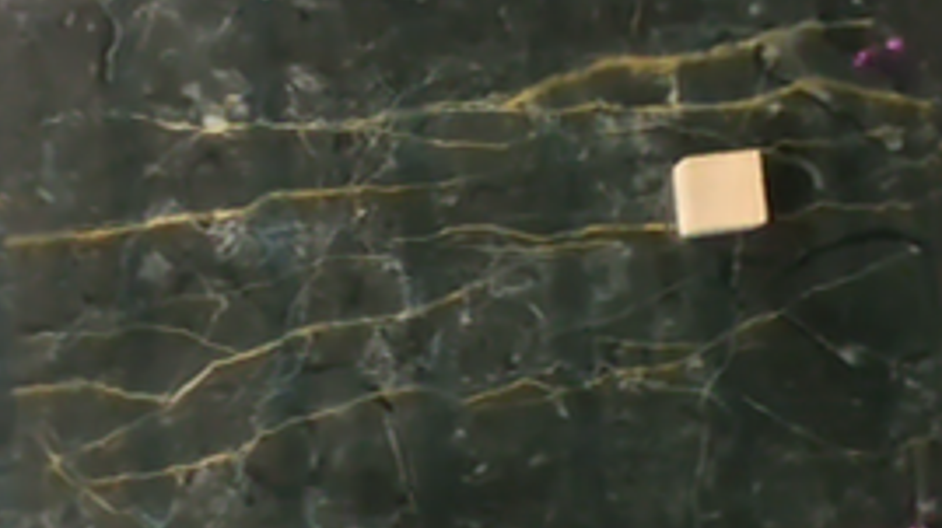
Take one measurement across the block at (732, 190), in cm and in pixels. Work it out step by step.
Actual span ≈ 2.4 cm
Edges: (675, 198), (765, 187)
Span in pixels = sqrt((765 - 675)^2 + (198 - 187)^2) = 91 px
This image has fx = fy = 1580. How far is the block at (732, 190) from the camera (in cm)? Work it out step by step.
Depth = focal length * actual span / span in pixels = 1580 * 2.4 / 91 = 41.7 cm
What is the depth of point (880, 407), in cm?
42.9
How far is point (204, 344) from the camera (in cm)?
42.8
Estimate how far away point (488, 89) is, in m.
0.435
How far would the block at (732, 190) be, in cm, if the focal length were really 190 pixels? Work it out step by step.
Depth = focal length * actual span / span in pixels = 190 * 2.4 / 91 = 5.0 cm
